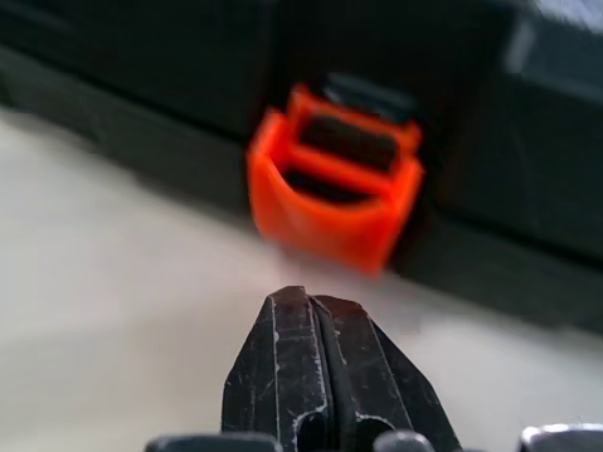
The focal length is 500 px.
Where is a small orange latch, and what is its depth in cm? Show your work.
Position in the image: (336, 171)
Edges: (306, 249), (354, 113)
Span in pixels = sqrt((354 - 306)^2 + (249 - 113)^2) = 144 px
Physical span ≈ 2.7 cm
Depth = focal length * physical span / span in pixels = 500 * 2.7 / 144 = 9.4 cm
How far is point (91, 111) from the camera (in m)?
0.109
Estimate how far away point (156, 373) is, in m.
0.103
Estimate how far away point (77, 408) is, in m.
0.100
